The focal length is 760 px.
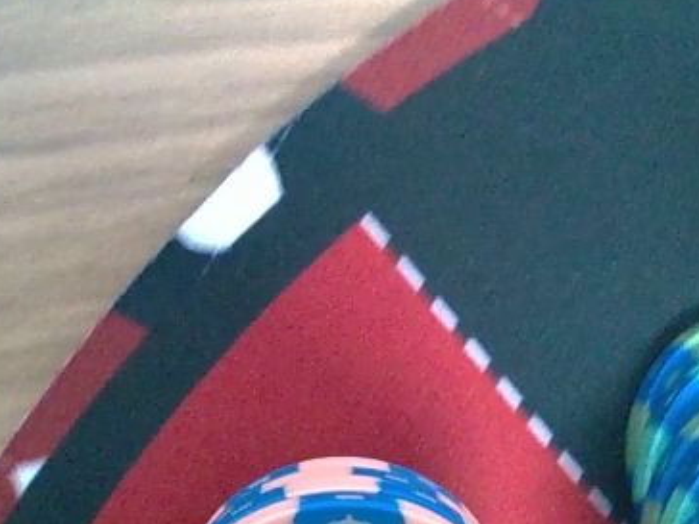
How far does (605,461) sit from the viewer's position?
0.111m

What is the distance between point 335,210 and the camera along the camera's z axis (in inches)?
4.02

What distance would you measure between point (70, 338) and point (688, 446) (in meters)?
0.084

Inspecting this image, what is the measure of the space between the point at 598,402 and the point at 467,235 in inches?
1.27

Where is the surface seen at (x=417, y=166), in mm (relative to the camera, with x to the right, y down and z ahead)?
(9, -13, 106)

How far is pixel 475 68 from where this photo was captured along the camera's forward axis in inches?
4.28

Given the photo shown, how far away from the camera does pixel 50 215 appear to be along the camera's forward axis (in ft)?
0.311

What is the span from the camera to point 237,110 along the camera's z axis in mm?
102

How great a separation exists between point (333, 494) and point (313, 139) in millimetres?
47

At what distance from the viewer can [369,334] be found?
10.2 cm

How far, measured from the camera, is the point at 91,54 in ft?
0.320

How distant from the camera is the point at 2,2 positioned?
95 mm

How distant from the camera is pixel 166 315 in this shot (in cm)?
9.6

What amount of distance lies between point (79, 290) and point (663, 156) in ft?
0.284

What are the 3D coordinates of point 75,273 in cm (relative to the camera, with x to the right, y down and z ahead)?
(-3.5, 0.2, 9.5)

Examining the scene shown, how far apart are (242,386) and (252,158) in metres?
0.030

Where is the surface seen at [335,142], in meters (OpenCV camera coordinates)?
(-0.002, -0.016, 0.103)
